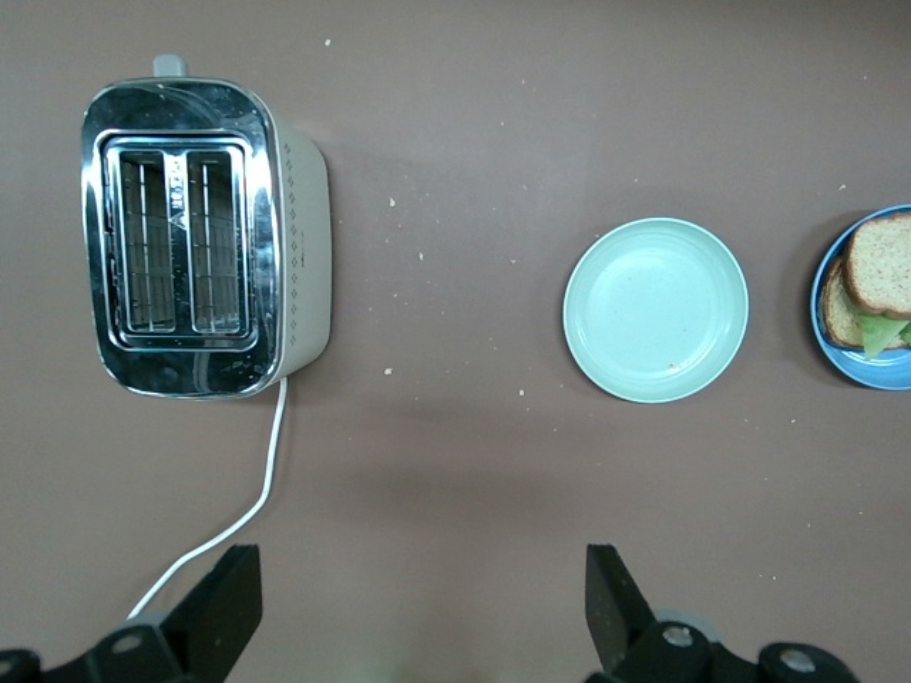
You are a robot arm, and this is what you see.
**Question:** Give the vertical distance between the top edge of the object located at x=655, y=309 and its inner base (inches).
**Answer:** ~0.4 in

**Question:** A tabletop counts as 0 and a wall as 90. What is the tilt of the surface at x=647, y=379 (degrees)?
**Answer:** ~15 deg

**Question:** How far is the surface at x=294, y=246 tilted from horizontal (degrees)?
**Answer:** ~90 deg

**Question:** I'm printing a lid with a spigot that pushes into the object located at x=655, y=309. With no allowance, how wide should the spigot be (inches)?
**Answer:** ~7.2 in

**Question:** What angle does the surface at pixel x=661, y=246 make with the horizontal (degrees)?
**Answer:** ~10 deg

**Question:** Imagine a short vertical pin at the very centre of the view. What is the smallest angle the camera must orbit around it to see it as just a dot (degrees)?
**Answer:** ~7 deg

